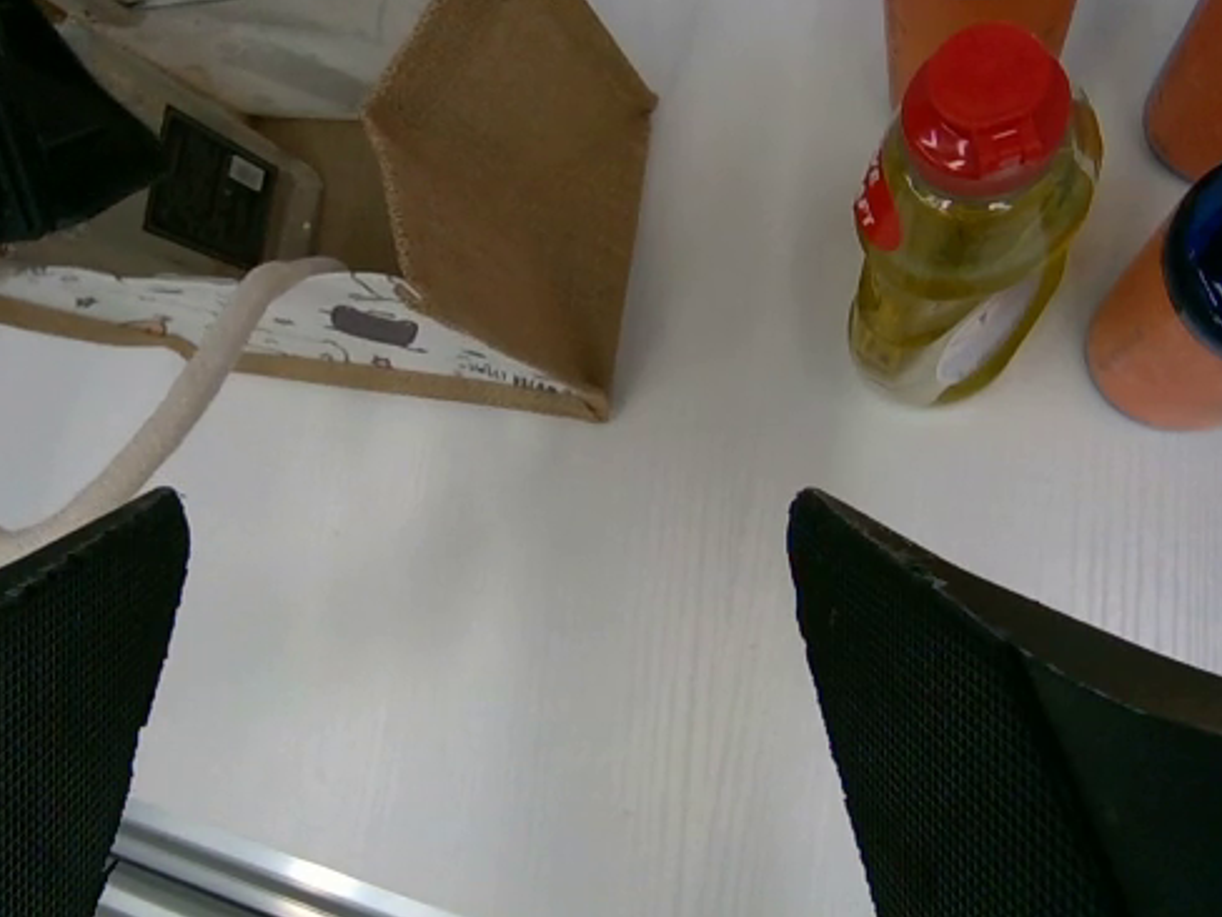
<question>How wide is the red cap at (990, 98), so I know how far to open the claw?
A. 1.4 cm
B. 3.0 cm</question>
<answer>B</answer>
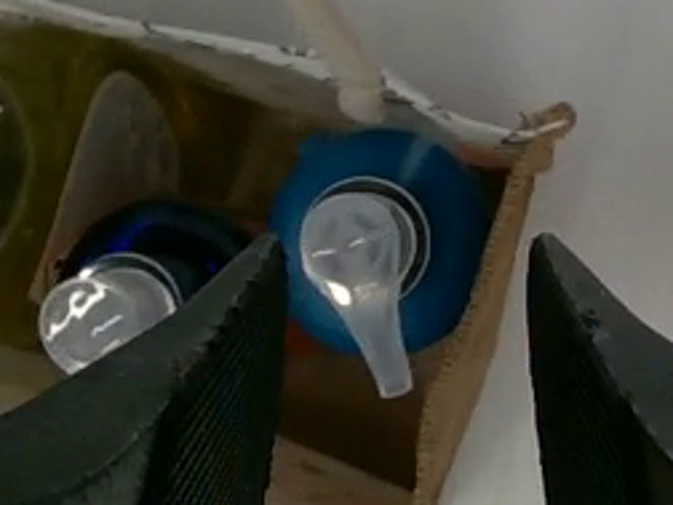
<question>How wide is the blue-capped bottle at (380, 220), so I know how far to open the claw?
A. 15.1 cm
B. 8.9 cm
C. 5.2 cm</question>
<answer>C</answer>
